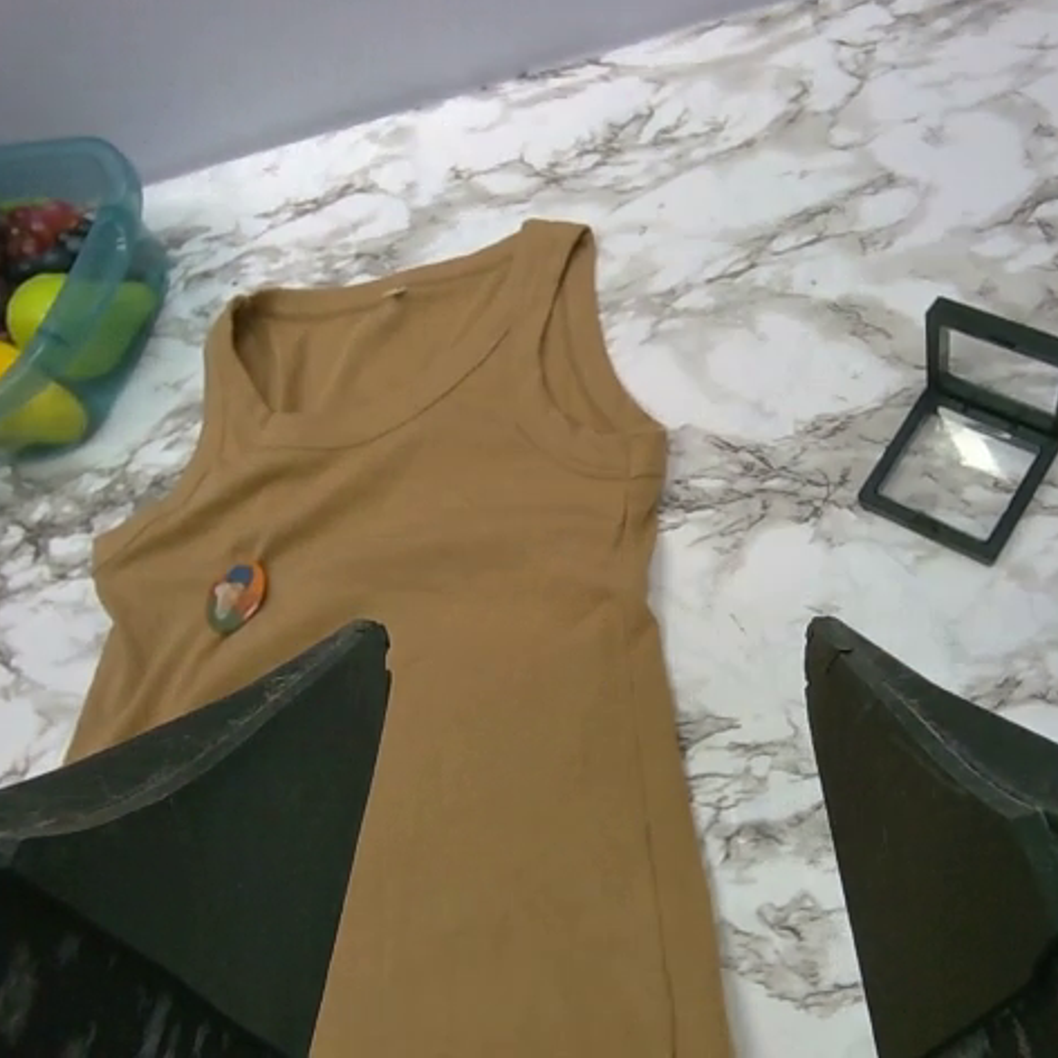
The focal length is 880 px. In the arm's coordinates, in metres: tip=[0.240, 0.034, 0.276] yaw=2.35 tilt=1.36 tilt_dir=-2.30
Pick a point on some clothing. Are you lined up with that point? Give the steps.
Clothing: pixel (429, 453)
Where the gripper would land if it went straight down: (783, 848)
Error right in the image ≈ -0.184 m
Error up in the image ≈ 0.225 m
Image right, in the arm's axes = (cos(yaw), sin(yaw)) = (cos(2.35), sin(2.35)) = (-0.703, 0.711)
Image up, in the arm's axes = (-sin(yaw), cos(yaw)) = (-0.711, -0.703)
Move = error right × image right + error up × image up = -0.184 × (-0.703, 0.711) + 0.225 × (-0.711, -0.703) = (-0.031, -0.289) m
Target = tip + move = (0.240, 0.034) + (-0.031, -0.289) = (0.209, -0.255) m
Length of the move = √((-0.031)² + (-0.289)²) = 0.291 m
Lined up (within 0.02 m)? 0.291 ≥ 0.02, so no
